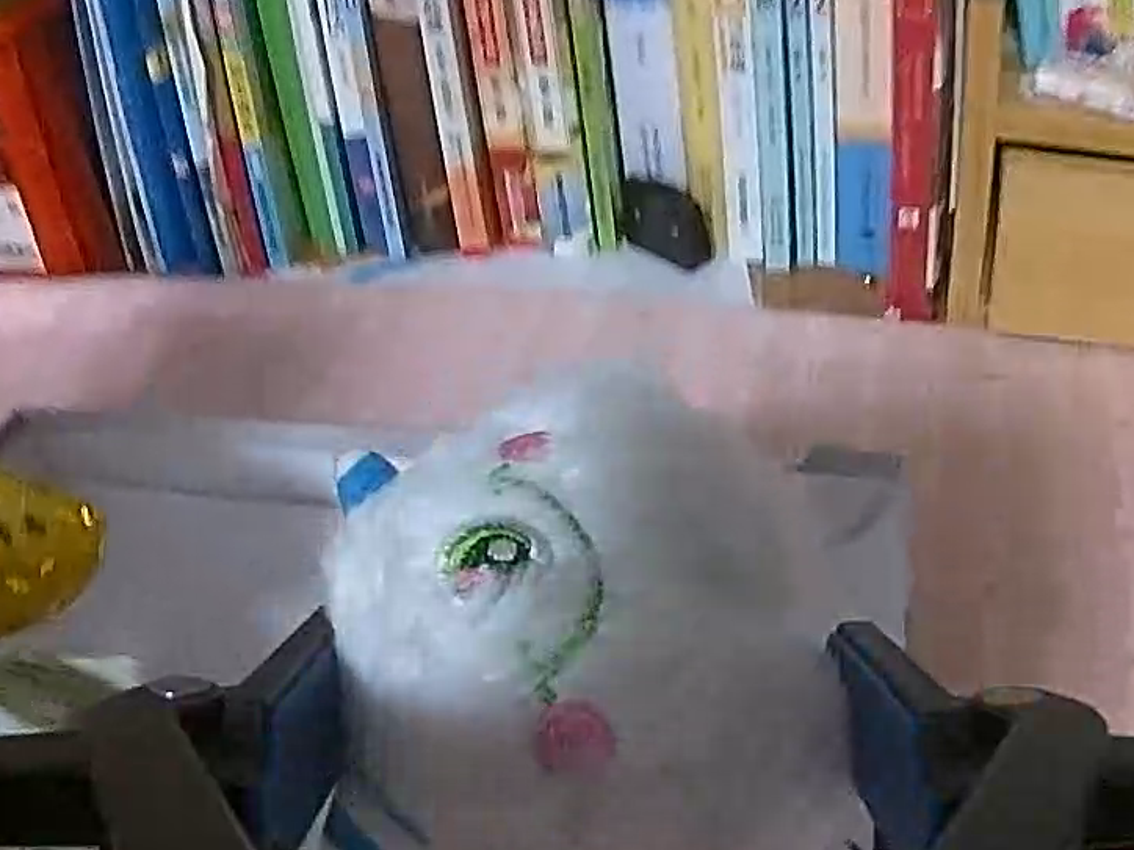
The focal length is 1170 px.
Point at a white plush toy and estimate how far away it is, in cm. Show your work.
Pixel: (594, 695)
Endpoints: (340, 658), (830, 666)
Span in the image = sqrt((830 - 340)^2 + (666 - 658)^2) = 490 px
Real span: about 5.3 cm
Depth = focal length * real span / span in the image = 1170 * 5.3 / 490 = 12.7 cm
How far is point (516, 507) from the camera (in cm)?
13.2
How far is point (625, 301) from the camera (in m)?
0.446
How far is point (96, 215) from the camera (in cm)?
48.9
